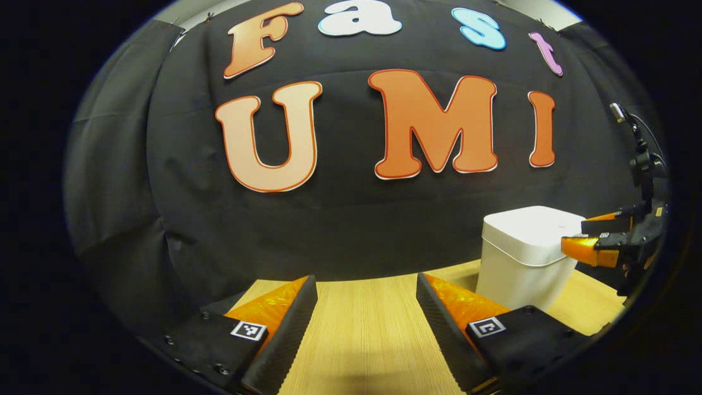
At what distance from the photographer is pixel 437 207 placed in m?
0.510

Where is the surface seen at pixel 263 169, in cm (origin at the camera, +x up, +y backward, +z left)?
(7.8, -47.2, 21.9)

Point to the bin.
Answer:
(529, 256)

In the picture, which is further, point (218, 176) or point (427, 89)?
point (218, 176)

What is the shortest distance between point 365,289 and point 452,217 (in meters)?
0.362

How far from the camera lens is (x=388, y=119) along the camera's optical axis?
0.426 meters

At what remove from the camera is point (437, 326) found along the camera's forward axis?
89mm

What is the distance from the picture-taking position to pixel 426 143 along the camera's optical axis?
0.445 metres

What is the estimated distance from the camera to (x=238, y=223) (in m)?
0.539

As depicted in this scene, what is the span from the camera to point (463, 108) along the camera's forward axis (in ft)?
1.336

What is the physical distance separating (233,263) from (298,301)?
0.625m

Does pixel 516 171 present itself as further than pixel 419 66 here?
Yes

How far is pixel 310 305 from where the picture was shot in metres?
0.126

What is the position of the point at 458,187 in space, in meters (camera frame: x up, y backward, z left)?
(0.028, -0.488, -0.286)

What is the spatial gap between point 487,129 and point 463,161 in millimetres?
129

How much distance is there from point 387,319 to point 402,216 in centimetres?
32.1

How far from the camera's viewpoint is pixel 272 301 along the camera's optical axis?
0.338 feet
